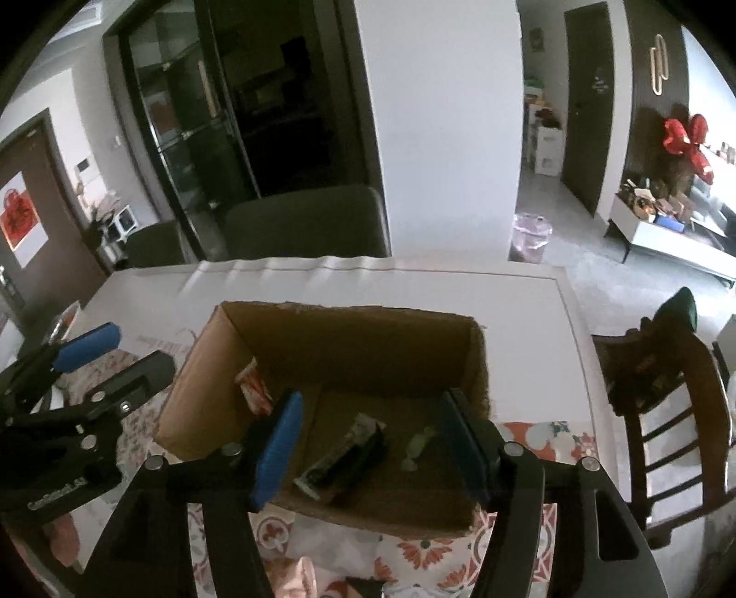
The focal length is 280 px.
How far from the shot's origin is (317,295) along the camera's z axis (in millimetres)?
465

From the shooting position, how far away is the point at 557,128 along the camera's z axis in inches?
81.88

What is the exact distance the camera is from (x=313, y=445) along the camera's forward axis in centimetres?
28.1

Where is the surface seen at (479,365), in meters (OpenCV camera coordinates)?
(0.071, 0.032, 0.177)

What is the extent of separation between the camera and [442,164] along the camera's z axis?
40.29 inches

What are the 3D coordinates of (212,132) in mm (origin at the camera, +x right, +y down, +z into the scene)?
(-865, -995, 1110)

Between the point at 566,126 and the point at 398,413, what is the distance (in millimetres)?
3358

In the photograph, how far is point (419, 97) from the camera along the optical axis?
0.82 meters

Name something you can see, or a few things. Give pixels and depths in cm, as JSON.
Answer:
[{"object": "crinkled green foil packet", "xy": [341, 458], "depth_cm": 25.7}, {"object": "red-white pouch", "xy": [253, 387], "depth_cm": 26.9}]

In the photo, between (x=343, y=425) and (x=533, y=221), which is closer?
(x=343, y=425)

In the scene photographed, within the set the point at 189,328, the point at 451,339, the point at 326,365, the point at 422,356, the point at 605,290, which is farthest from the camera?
the point at 605,290

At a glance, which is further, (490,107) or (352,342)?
(490,107)

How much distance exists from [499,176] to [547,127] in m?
2.22

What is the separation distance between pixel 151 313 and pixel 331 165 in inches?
44.42

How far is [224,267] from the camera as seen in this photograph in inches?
22.70

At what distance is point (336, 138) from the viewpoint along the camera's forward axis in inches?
46.27

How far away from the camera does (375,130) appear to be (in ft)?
3.14

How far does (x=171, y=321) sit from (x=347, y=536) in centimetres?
51.7
